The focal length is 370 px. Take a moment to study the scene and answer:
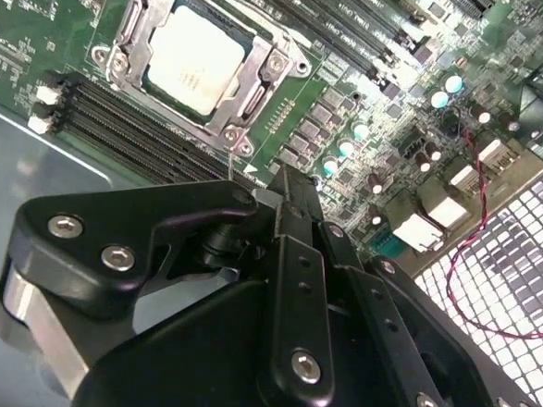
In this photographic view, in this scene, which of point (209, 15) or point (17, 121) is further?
point (17, 121)

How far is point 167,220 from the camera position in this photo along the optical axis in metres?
0.09

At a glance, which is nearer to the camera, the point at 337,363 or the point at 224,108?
the point at 337,363

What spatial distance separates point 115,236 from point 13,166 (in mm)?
167

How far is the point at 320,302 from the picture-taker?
3.17 inches

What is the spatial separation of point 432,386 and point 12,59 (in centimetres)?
25.3

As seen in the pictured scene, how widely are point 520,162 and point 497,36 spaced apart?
2.48 inches

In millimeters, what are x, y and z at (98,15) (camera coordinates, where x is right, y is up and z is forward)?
(-90, 98, 189)

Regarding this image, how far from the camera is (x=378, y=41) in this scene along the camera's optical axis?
0.18 metres

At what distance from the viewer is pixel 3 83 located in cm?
21.4

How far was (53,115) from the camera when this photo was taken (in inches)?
8.09

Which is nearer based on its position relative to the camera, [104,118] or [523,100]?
[523,100]

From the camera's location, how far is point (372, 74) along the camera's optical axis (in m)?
0.19

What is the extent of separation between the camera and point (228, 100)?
0.651ft

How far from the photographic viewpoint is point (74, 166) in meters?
0.22

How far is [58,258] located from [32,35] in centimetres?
19.2

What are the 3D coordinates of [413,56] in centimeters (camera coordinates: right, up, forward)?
(6.5, 6.8, 16.9)

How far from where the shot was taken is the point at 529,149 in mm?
184

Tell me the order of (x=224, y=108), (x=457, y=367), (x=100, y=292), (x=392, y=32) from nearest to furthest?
1. (x=100, y=292)
2. (x=457, y=367)
3. (x=392, y=32)
4. (x=224, y=108)

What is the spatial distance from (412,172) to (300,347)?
0.578ft

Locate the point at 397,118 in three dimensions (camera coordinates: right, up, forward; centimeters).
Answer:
(6.9, 4.7, 20.2)

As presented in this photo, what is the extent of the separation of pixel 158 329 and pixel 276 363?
22 millimetres

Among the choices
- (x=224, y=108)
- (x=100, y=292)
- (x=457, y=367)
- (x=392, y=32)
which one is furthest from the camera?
(x=224, y=108)
